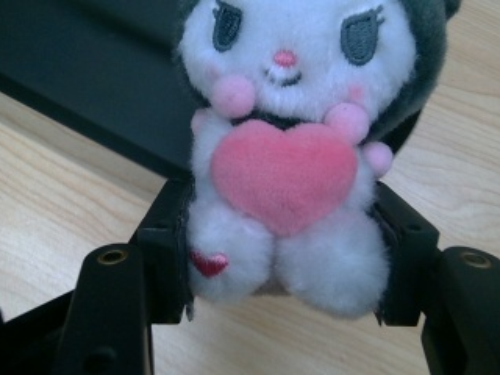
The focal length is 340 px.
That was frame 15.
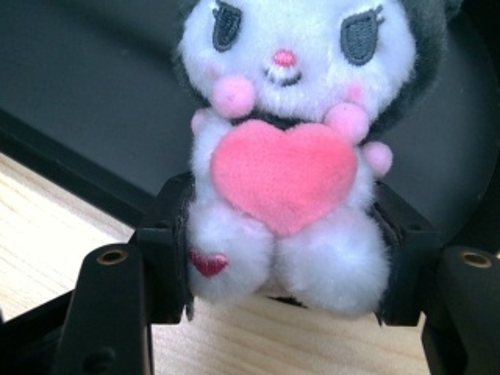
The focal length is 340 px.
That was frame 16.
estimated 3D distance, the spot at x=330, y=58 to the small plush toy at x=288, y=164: 2 cm
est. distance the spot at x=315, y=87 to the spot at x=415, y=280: 5 cm
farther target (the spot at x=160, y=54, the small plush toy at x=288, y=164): the spot at x=160, y=54
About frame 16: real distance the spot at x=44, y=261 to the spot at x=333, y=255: 13 cm
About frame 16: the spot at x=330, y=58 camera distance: 6 cm
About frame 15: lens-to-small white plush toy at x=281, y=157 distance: 7 cm
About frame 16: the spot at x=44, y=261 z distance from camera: 14 cm
